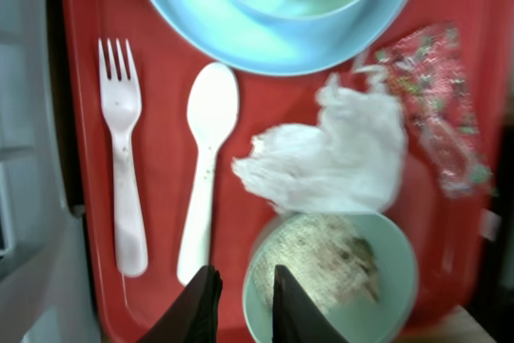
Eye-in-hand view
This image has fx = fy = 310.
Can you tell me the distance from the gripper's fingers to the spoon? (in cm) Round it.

The spoon sits 13 cm from the gripper's fingertips.

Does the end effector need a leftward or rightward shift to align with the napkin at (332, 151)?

To center on the napkin, the arm must translate right.

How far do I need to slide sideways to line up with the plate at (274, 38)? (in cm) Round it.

The left/right gap between the gripper fingers and the plate measures 2 cm right.

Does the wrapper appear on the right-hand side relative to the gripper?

yes

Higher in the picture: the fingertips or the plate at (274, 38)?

In the picture, the plate at (274, 38) appears higher than the fingertips.

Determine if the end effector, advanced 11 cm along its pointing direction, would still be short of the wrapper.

yes

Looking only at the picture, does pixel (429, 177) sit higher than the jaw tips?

Yes.

